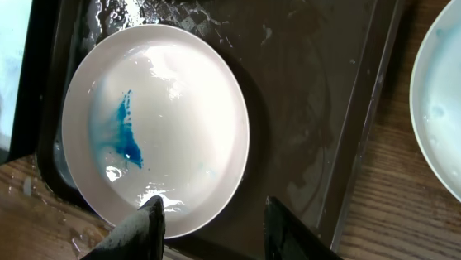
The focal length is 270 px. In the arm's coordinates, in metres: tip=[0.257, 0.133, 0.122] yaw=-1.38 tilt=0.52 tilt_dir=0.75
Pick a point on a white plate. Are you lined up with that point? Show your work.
White plate: at (154, 82)
Where the gripper would land: (261, 153)
Gap right in the picture ≈ -0.097 m
Gap up in the picture ≈ 0.062 m
Picture right, in the arm's axes = (cos(yaw), sin(yaw)) = (cos(-1.38), sin(-1.38)) = (0.190, -0.982)
Picture up, in the arm's axes = (-sin(yaw), cos(yaw)) = (0.982, 0.190)
Move = gap right * picture right + gap up * picture up = -0.097 * (0.190, -0.982) + 0.062 * (0.982, 0.190) = (0.042, 0.107) m
Target = tip + move = (0.257, 0.133) + (0.042, 0.107) = (0.299, 0.240) m
Distance to move = sqrt(0.042^2 + 0.107^2) = 0.115 m
Lined up (within 0.02 m)? 0.115 >= 0.02, so no
